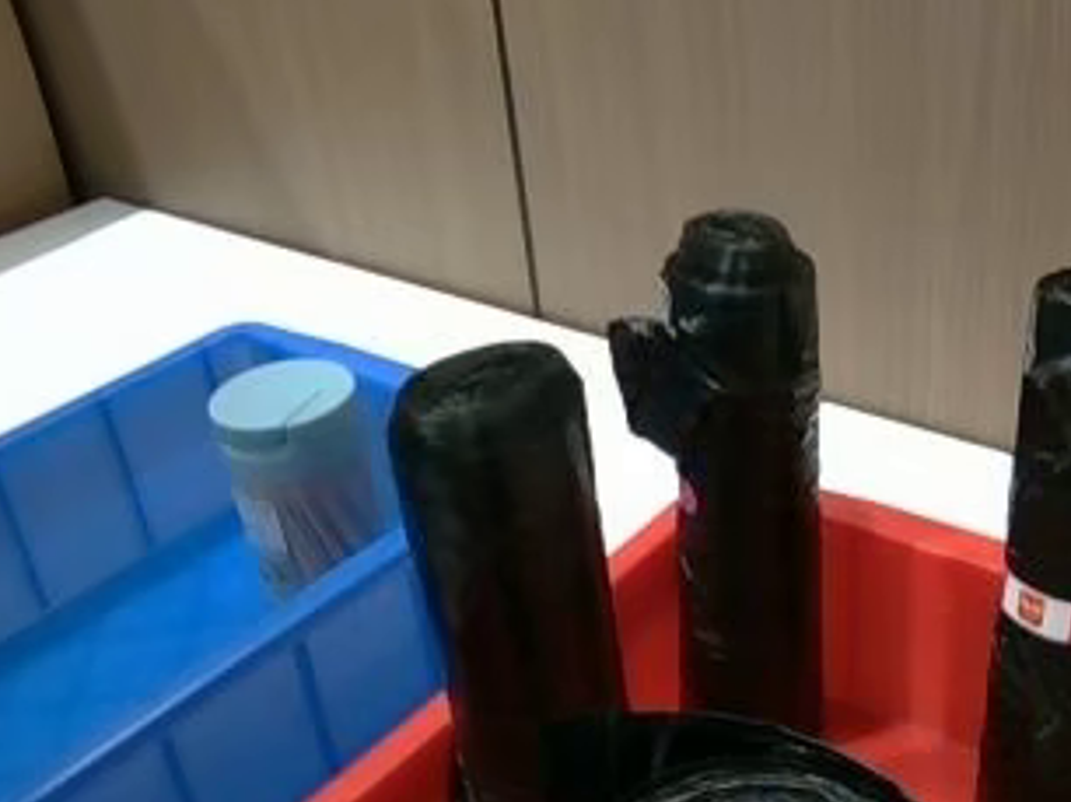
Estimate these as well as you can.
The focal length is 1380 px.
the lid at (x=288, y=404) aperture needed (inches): 1.9
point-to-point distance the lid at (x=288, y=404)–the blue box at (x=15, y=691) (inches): 5.4
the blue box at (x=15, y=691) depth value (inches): 18.3
